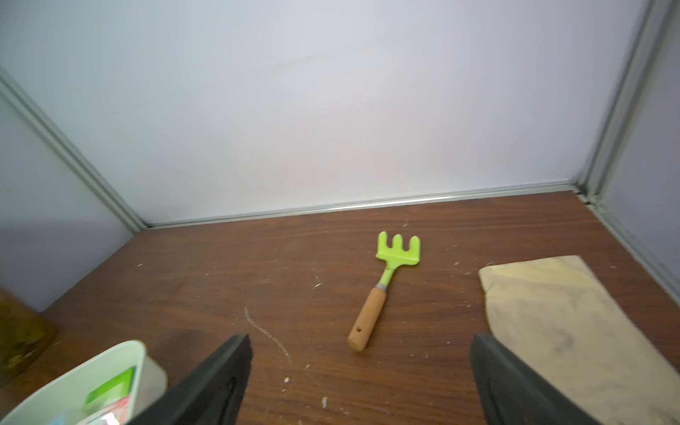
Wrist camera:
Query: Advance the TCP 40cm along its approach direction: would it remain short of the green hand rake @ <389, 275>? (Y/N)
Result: N
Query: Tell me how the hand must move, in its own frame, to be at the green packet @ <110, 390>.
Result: left: 32.1cm, down: 25.2cm and forward: 12.2cm
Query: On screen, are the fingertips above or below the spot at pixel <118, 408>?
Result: above
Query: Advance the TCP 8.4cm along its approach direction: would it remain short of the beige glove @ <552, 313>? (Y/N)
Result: Y
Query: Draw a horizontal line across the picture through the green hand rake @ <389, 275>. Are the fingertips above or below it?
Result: below
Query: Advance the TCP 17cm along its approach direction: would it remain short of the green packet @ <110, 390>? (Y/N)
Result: N
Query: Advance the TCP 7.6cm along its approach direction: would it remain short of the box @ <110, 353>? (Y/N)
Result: Y
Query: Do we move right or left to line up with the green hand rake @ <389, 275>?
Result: right
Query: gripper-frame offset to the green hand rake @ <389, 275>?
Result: right: 6.2cm, down: 16.0cm and forward: 23.2cm
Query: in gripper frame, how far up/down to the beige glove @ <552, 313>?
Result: down: 12.7cm
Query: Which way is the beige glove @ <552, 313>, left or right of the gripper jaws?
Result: right
